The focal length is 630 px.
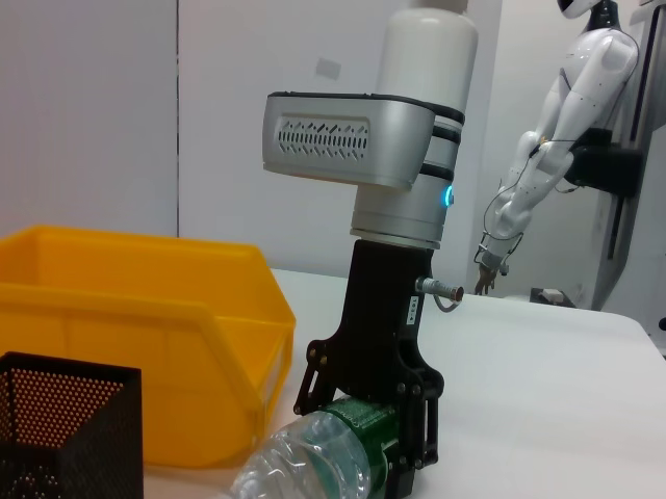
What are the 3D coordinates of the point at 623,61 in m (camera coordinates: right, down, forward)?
(0.816, -0.524, 1.757)

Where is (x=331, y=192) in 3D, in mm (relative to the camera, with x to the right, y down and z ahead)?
(7, -79, 837)

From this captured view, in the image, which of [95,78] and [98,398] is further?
[95,78]

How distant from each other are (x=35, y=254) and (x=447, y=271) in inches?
20.25

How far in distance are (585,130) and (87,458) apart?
1827 mm

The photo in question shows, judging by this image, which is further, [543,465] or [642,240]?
[642,240]

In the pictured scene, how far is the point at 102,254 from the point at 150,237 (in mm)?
41

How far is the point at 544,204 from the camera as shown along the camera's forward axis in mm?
2294

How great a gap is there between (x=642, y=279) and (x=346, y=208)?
1.365 m

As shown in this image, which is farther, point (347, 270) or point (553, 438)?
point (347, 270)

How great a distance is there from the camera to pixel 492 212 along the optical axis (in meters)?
2.029

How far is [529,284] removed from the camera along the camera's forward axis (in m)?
2.369

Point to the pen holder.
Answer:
(69, 425)

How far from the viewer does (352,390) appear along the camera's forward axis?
391 mm

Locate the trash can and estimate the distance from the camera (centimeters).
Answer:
(136, 312), 37.4 centimeters

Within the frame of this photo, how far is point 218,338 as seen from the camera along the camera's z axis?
0.374 m

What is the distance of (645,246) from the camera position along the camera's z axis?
1.843 meters

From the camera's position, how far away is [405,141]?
1.114ft

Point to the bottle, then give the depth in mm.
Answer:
(311, 457), 325 mm

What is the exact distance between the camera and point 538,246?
233.2 centimetres
